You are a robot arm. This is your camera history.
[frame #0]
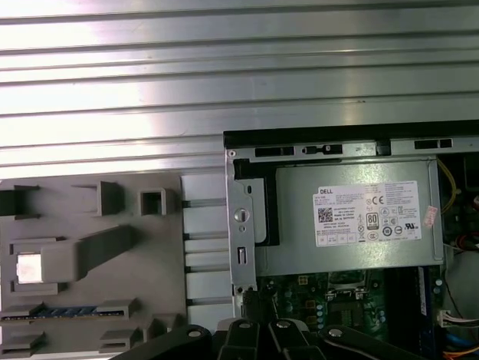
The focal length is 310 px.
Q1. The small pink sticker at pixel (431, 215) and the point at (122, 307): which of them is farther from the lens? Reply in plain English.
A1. That's the point at (122, 307).

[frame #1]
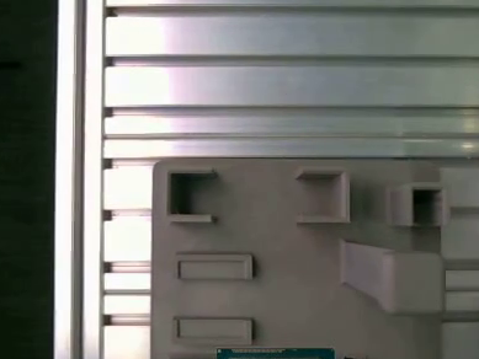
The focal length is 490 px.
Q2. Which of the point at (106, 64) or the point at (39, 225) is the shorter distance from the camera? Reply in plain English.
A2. The point at (106, 64), by the look of it.

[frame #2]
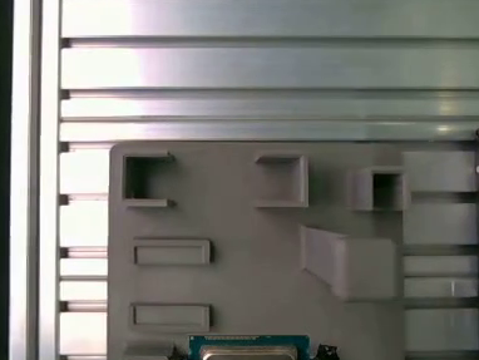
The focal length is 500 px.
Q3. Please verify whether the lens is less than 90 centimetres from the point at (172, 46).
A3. Yes

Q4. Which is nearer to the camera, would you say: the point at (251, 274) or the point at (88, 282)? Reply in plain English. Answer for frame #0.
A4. The point at (251, 274) is in front.

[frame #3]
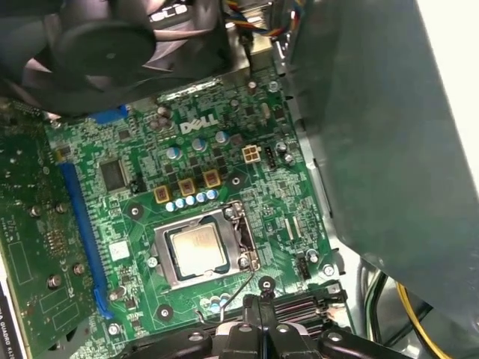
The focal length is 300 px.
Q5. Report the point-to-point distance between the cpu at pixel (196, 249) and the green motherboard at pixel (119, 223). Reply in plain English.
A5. Close to 6.0 centimetres.

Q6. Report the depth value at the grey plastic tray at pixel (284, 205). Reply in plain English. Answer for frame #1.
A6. I'd estimate 36.8 centimetres.

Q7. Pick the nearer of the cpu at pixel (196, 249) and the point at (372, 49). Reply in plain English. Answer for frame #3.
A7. I'd say the point at (372, 49).

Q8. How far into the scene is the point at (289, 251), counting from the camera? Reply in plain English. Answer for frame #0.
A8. 21.4 centimetres or so.

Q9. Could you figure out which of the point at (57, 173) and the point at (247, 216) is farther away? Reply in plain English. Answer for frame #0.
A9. It would be the point at (57, 173).

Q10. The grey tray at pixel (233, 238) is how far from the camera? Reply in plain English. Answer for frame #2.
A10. Close to 36.7 centimetres.

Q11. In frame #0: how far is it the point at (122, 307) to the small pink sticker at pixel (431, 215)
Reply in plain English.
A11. I'd say 31.8 centimetres.

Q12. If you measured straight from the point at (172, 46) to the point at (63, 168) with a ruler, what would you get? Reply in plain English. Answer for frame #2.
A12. approx 12.5 centimetres

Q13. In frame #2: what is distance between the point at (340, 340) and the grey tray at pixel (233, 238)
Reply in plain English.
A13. Around 10.8 centimetres, point to point.

